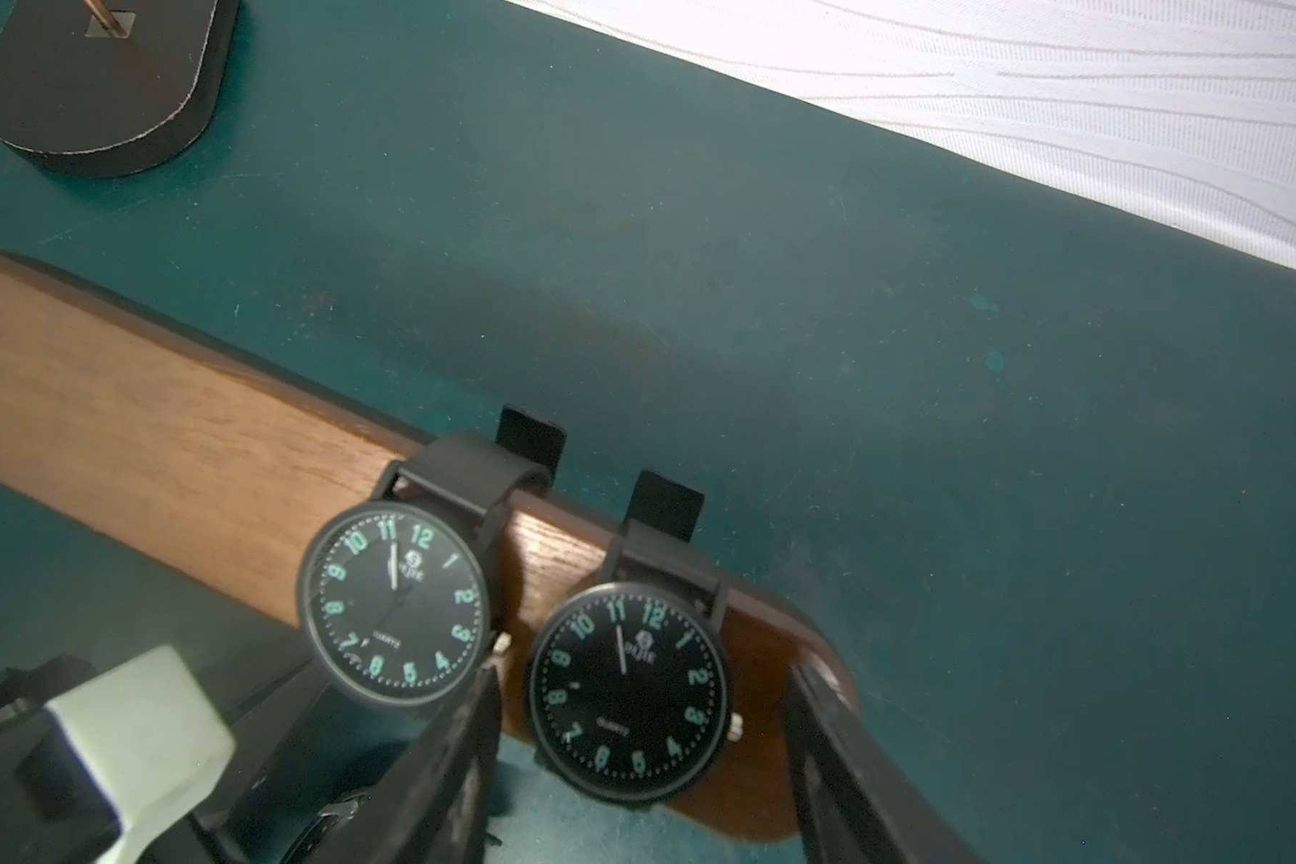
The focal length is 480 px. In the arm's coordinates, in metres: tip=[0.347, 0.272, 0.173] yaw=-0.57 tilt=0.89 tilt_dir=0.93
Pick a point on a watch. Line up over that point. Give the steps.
Watch: pixel (631, 695)
Going straight down, the gripper lands at: (637, 697)
Gap right in the image ≈ -0.001 m
Gap up in the image ≈ 0.000 m
Image right, in the arm's axes = (cos(yaw), sin(yaw)) = (cos(-0.57), sin(-0.57)) = (0.842, -0.540)
Image up, in the arm's axes = (-sin(yaw), cos(yaw)) = (0.540, 0.842)
Move = gap right * image right + gap up * image up = -0.001 * (0.842, -0.540) + 0.000 * (0.540, 0.842) = (-0.001, 0.001) m
New position = tip + move = (0.347, 0.272) + (-0.001, 0.001) = (0.346, 0.273) m
Distance to move = sqrt((-0.001)^2 + 0.001^2) = 0.001 m
Lined up already (within 0.02 m)? 0.001 < 0.02, so yes
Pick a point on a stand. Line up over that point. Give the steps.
Stand: pixel (153, 420)
Going straight down, the gripper lands at: (637, 697)
Gap right in the image ≈ -0.110 m
Gap up in the image ≈ 0.051 m
Image right, in the arm's axes = (cos(yaw), sin(yaw)) = (cos(-0.57), sin(-0.57)) = (0.842, -0.540)
Image up, in the arm's axes = (-sin(yaw), cos(yaw)) = (0.540, 0.842)
Move = gap right * image right + gap up * image up = -0.110 * (0.842, -0.540) + 0.051 * (0.540, 0.842) = (-0.065, 0.102) m
New position = tip + move = (0.347, 0.272) + (-0.065, 0.102) = (0.282, 0.374) m
Distance to move = sqrt((-0.065)^2 + 0.102^2) = 0.121 m
Lined up already (within 0.02 m)? 0.121 >= 0.02, so no
